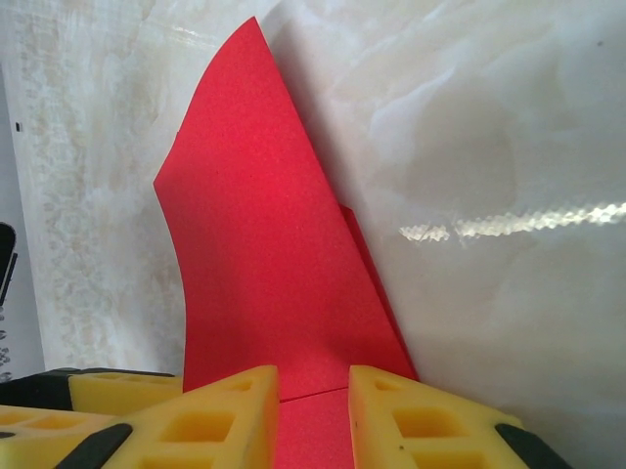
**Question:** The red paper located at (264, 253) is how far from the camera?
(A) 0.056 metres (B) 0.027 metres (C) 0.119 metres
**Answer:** (C) 0.119 metres

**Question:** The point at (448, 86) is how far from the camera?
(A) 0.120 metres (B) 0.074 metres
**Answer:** (B) 0.074 metres

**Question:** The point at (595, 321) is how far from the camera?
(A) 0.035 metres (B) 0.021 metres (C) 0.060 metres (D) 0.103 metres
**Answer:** (C) 0.060 metres

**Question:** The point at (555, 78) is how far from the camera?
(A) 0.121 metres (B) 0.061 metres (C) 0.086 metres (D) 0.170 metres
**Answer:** (B) 0.061 metres

